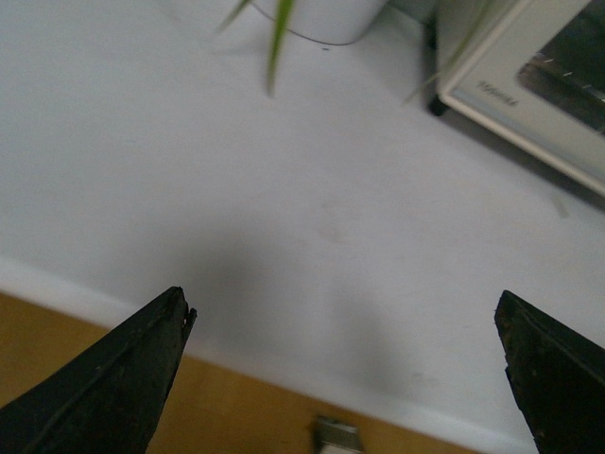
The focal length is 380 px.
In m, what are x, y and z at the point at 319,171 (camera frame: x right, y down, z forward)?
(0.012, -0.042, 0.263)

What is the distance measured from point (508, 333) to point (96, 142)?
8.34 inches

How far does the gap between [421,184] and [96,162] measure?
0.231 meters

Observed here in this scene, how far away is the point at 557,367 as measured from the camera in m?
0.078

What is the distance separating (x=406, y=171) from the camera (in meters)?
0.305

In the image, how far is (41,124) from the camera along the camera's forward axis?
198mm

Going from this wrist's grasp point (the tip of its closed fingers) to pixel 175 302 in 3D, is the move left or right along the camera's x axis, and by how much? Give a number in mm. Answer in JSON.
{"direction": "left", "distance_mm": 40}

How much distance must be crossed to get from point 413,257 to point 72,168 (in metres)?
0.209

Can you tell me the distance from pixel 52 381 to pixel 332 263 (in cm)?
17.1

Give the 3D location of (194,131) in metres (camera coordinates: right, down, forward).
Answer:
(-0.068, -0.063, 0.237)

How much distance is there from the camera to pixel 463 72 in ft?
1.035

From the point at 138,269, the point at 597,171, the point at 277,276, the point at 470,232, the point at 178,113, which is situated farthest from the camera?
the point at 597,171

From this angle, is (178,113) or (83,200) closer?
(83,200)

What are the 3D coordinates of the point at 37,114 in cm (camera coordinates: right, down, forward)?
(-14.1, -6.3, 19.9)

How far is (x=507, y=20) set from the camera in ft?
0.912

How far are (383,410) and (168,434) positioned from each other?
0.102 m

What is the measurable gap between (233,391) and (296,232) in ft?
0.317

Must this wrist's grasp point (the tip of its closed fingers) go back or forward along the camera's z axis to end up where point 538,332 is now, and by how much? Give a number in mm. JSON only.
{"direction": "back", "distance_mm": 19}

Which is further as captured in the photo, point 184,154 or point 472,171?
point 472,171

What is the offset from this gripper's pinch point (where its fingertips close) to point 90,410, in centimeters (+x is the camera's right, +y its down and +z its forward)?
(-4.4, 0.8, -3.9)

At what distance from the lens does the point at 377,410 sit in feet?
0.610

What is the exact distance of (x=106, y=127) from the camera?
21.3 cm

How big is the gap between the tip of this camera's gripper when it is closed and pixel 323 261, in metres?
0.121

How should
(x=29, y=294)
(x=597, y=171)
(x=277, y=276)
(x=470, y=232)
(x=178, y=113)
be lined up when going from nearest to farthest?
(x=29, y=294), (x=277, y=276), (x=178, y=113), (x=470, y=232), (x=597, y=171)

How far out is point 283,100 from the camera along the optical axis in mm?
288

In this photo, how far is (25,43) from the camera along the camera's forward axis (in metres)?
0.221

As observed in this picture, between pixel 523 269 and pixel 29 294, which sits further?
pixel 523 269
